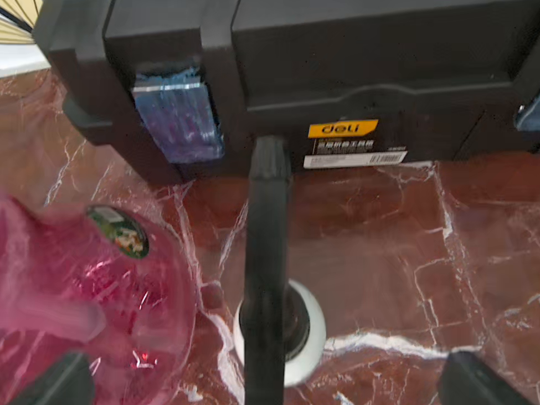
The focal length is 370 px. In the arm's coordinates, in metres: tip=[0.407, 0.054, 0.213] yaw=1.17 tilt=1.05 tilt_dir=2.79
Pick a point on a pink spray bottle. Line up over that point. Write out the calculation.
Pink spray bottle: at (42, 280)
Where the gripper would land: (277, 382)
Offset right in the image: about -0.095 m
Offset up in the image: about 0.034 m
Image right, in the arm's axes = (cos(yaw), sin(yaw)) = (cos(1.17), sin(1.17)) = (0.390, 0.921)
Image up, in the arm's axes = (-sin(yaw), cos(yaw)) = (-0.921, 0.390)
Move = offset right * image right + offset up * image up = -0.095 * (0.390, 0.921) + 0.034 * (-0.921, 0.390) = (-0.068, -0.074) m
Target = tip + move = (0.407, 0.054) + (-0.068, -0.074) = (0.339, -0.020) m
Distance to move = sqrt((-0.068)^2 + (-0.074)^2) = 0.100 m
Lined up before moving (within 0.02 m)? 0.100 >= 0.02, so no
